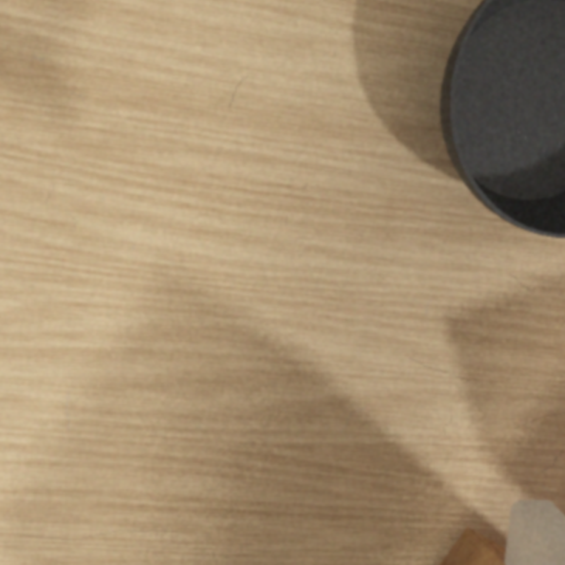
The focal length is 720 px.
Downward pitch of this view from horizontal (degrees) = 73
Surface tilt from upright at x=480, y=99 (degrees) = 90
